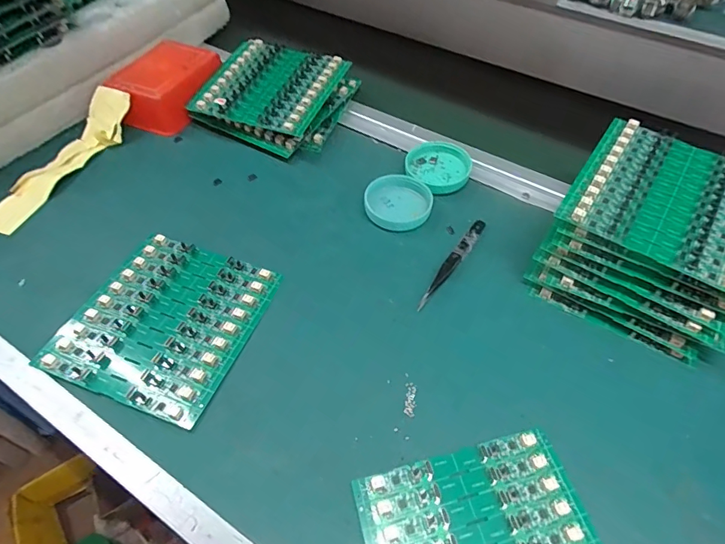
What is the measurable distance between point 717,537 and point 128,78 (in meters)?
0.659

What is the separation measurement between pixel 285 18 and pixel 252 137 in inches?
12.01

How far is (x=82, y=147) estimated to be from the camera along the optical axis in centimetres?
48.9

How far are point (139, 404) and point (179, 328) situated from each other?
0.199 ft

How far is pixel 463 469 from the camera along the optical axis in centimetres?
28.2

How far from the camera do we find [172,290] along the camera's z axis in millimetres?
371

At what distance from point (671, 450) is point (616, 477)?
1.77 inches

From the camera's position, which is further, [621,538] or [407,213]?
[407,213]

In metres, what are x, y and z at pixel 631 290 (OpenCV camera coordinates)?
(0.202, 0.014, 0.323)

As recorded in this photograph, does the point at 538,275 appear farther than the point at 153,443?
Yes

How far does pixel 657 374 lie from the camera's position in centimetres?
32.4

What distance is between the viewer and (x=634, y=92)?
1.697 feet

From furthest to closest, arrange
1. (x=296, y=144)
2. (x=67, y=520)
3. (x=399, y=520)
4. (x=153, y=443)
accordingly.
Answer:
(x=67, y=520) > (x=296, y=144) > (x=153, y=443) > (x=399, y=520)

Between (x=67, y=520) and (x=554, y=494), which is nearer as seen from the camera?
(x=554, y=494)

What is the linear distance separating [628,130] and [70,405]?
1.579 feet

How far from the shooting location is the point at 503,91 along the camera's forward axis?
638 millimetres

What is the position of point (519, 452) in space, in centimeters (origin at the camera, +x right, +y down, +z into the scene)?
(10.4, 11.9, 28.8)

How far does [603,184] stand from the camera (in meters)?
0.338

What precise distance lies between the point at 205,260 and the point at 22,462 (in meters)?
0.937

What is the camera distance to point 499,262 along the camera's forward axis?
38.7cm

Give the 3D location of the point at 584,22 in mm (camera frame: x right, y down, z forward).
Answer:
(272, -305, 528)

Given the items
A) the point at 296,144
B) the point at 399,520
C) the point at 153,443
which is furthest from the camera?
the point at 296,144

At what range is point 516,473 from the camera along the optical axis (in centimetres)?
28.0
